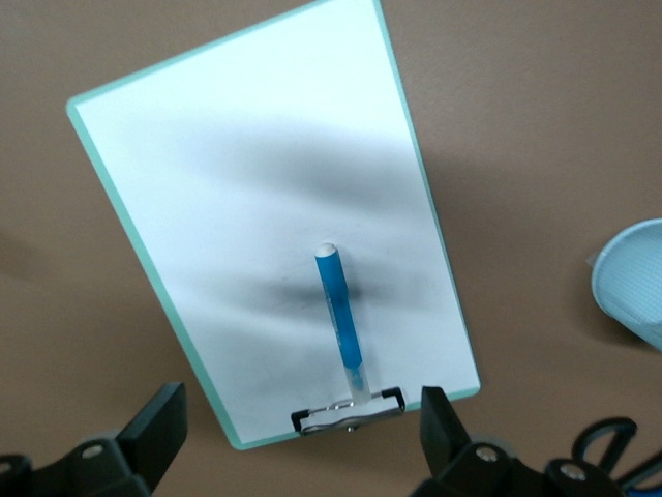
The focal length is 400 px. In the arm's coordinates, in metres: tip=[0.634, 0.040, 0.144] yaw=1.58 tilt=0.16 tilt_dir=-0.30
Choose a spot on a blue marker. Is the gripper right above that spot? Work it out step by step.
Blue marker: pixel (327, 256)
Going straight down, the gripper lands at: (325, 283)
Error right in the picture ≈ 0.001 m
Error up in the picture ≈ 0.020 m
Picture right, in the arm's axes = (cos(yaw), sin(yaw)) = (cos(1.58), sin(1.58)) = (-0.009, 1.000)
Picture up, in the arm's axes = (-sin(yaw), cos(yaw)) = (-1.000, -0.009)
Move = error right · picture right + error up · picture up = 0.001 · (-0.009, 1.000) + 0.020 · (-1.000, -0.009) = (-0.020, 0.001) m
Goal = tip + move = (0.634, 0.040) + (-0.020, 0.001) = (0.614, 0.041) m
Length of the move = √((-0.020)² + 0.001²) = 0.02002 m
Lined up (within 0.02 m)? 0.02002 ≥ 0.02, so no
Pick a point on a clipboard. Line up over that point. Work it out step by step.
Clipboard: pixel (263, 145)
Going straight down, the gripper lands at: (325, 283)
Error right in the picture ≈ -0.042 m
Error up in the picture ≈ 0.096 m
Picture right, in the arm's axes = (cos(yaw), sin(yaw)) = (cos(1.58), sin(1.58)) = (-0.009, 1.000)
Picture up, in the arm's axes = (-sin(yaw), cos(yaw)) = (-1.000, -0.009)
Move = error right · picture right + error up · picture up = -0.042 · (-0.009, 1.000) + 0.096 · (-1.000, -0.009) = (-0.096, -0.043) m
Goal = tip + move = (0.634, 0.040) + (-0.096, -0.043) = (0.538, -0.003) m
Length of the move = √((-0.096)² + (-0.043)²) = 0.105 m
Lined up before the move (within 0.02 m)? 0.105 ≥ 0.02, so no
